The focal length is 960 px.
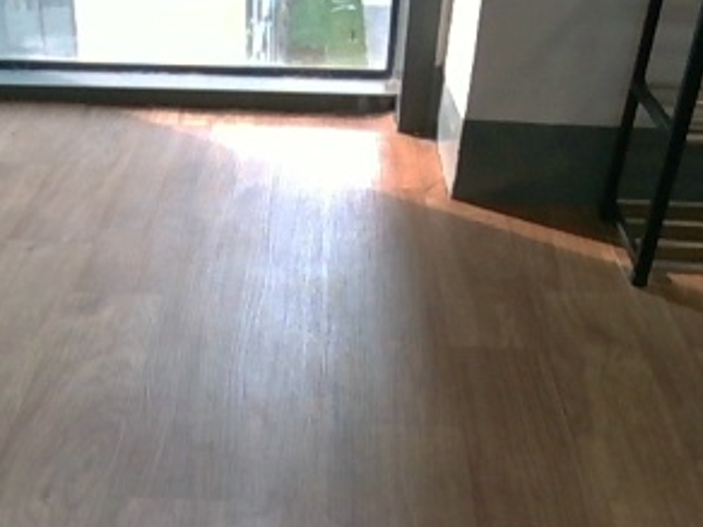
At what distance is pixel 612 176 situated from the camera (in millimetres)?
1329

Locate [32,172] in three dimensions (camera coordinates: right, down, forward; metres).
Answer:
(-0.468, -0.133, 1.397)

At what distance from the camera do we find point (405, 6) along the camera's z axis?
4.963ft

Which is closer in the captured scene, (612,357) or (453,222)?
(612,357)

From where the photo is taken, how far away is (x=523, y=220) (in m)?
1.33

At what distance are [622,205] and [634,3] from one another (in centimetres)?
26.1

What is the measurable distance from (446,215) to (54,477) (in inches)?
27.43

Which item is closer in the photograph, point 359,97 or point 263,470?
point 263,470

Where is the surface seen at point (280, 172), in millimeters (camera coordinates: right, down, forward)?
(-106, -133, 1435)

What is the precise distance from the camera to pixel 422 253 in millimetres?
1231

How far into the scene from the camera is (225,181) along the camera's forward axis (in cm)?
139.8

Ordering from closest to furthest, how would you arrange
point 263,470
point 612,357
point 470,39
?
point 263,470, point 612,357, point 470,39

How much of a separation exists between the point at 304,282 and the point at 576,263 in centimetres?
34.7

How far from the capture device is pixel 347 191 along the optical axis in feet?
4.54

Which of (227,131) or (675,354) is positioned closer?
(675,354)

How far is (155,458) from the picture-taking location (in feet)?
2.76

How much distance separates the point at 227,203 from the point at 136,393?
1.495ft

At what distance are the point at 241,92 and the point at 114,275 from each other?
60.4 cm

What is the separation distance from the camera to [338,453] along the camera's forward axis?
865 mm

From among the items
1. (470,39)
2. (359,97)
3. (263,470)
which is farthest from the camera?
(359,97)

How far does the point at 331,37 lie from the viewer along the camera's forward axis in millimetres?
1699

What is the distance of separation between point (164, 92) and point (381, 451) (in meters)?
0.96

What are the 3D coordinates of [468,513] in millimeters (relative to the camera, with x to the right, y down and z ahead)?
(99, 212, 807)
